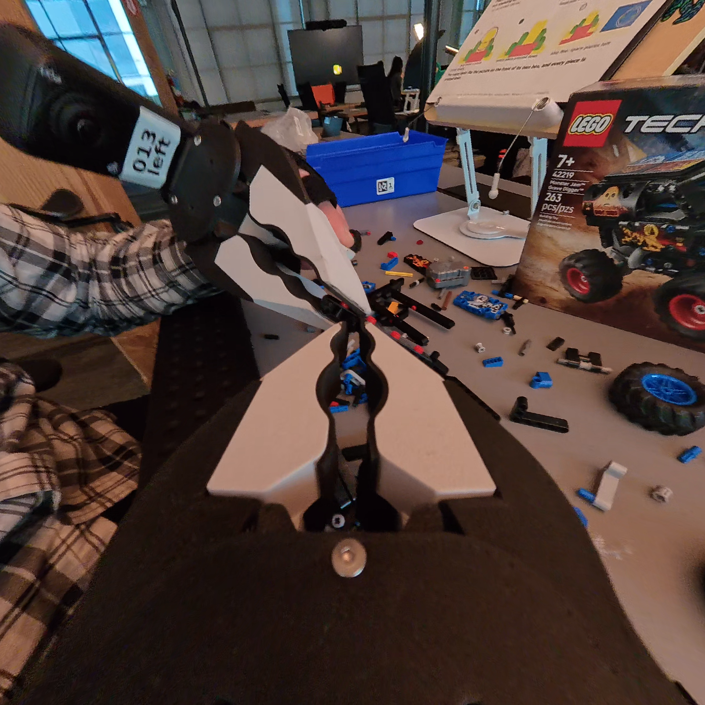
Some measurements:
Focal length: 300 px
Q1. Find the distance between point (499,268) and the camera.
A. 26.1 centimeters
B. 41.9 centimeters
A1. B

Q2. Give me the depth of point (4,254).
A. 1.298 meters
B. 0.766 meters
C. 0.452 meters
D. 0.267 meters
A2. D

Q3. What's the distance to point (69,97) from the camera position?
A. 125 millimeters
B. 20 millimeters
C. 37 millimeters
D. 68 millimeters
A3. A

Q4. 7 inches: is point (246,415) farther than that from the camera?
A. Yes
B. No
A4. B

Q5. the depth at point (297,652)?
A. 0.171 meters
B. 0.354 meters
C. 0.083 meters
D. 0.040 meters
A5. D

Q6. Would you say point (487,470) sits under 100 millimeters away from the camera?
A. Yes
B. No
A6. A

